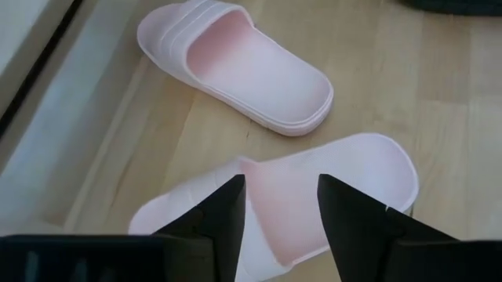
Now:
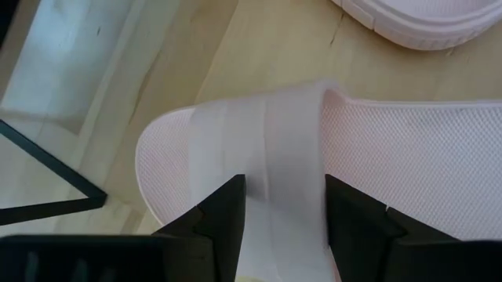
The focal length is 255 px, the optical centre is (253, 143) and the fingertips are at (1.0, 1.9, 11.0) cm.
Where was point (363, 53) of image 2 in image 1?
[266, 140]
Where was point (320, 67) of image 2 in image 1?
[242, 151]
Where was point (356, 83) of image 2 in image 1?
[265, 157]
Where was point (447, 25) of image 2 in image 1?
[299, 124]
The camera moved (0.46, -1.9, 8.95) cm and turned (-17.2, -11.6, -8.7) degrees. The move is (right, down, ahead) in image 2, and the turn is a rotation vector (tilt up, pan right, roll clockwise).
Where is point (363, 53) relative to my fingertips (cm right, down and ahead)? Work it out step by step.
Same point in image 1: (266, 140)
Lens distortion: small
With the camera's turn undone = (266, 140) rotated by (17.2, 11.6, 8.7) degrees = (328, 66)
Disparity in x = 328 − 363 = -35 px
Pixels from centre = 328 − 253 = 75 px
Depth = (focal length × move right − pixels from centre × move ahead) ÷ disparity = (255 × 0.46 − 75 × 8.95) ÷ (-35) = (117.3 − 671.25) ÷ (-35) = -553.95 ÷ (-35) = 15.8 cm
Right of the camera = (x − centre x) × depth ÷ focal length = (363 − 253) × 15.8 ÷ 255 = 6.8 cm
Down from the camera = (y − centre y) × depth ÷ focal length = (53 − 143) × 15.8 ÷ 255 = -5.6 cm
From the fingertips = (right, down, depth) − fingertips = (6.8, -5.6, 15.8) − (1.0, 1.9, 11.0) = (5.8, -7.5, 4.8) cm
Between the fingers? no
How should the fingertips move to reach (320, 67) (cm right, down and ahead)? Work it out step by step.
Same point in image 1: (242, 151)
Lens distortion: small
With the camera's turn undone = (242, 151) rotated by (17.2, 11.6, 8.7) degrees = (300, 75)
Disparity in x = 300 − 320 = -20 px
Pixels from centre = 300 − 253 = 47 px
Depth = (focal length × move right − pixels from centre × move ahead) ÷ disparity = (255 × 0.46 − 47 × 8.95) ÷ (-20) = (117.3 − 420.65) ÷ (-20) = -303.35 ÷ (-20) = 15.2 cm
Right of the camera = (x − centre x) × depth ÷ focal length = (320 − 253) × 15.2 ÷ 255 = 4.0 cm
Down from the camera = (y − centre y) × depth ÷ focal length = (67 − 143) × 15.2 ÷ 255 = -4.5 cm
From the fingertips = (right, down, depth) − fingertips = (4.0, -4.5, 15.2) − (1.0, 1.9, 11.0) = (3.0, -6.4, 4.2) cm
Between the fingers? no
